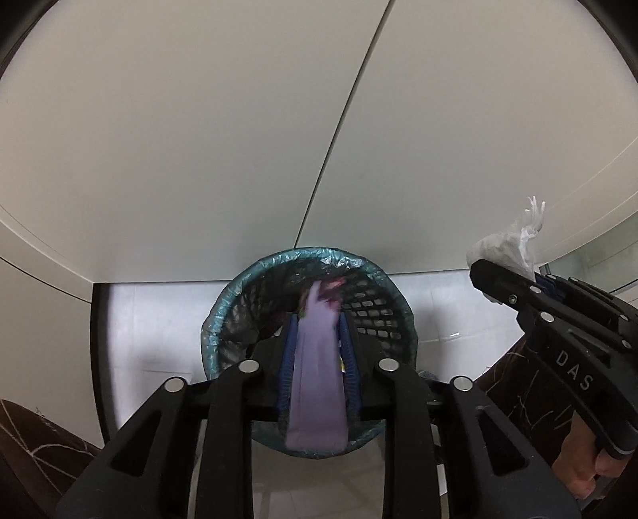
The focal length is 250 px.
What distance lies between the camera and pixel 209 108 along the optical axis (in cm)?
11.5

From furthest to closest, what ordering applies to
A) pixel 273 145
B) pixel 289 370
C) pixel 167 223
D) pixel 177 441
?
pixel 167 223 → pixel 273 145 → pixel 289 370 → pixel 177 441

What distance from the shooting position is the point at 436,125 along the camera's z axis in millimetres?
141

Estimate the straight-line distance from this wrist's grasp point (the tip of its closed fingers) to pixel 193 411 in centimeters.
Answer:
8.2

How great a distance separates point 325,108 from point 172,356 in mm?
561

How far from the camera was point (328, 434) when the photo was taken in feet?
0.258

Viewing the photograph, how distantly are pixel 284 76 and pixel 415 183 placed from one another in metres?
0.156

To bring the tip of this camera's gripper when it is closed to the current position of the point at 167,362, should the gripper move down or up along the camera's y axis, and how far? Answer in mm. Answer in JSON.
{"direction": "down", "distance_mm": 192}

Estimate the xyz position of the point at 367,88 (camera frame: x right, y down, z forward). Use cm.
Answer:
(2.9, -10.1, 11.5)

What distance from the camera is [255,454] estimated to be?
1.414 ft

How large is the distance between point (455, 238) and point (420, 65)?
1.056 feet

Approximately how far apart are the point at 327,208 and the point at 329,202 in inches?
0.50

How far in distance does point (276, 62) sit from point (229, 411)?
14.8cm

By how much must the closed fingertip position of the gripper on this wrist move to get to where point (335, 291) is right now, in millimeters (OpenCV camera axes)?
(11, -19, 7)

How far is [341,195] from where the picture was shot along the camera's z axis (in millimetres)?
224

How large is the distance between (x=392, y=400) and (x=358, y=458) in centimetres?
62.4

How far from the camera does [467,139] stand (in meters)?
0.151

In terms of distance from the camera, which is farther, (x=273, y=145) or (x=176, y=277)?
(x=176, y=277)

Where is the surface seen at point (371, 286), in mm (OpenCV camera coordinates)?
(80, 34, 354)

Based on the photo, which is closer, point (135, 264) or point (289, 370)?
point (289, 370)

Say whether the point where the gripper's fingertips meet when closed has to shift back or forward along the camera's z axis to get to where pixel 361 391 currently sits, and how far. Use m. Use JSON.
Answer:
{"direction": "back", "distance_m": 0.063}

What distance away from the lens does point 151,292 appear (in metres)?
0.490

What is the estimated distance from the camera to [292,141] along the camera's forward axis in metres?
0.154

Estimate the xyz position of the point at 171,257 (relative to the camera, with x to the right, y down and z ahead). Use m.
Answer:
(-0.209, -0.008, 0.311)

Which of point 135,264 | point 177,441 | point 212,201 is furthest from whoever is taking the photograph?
point 135,264

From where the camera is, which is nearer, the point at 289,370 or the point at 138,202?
the point at 289,370

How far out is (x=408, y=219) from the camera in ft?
0.928
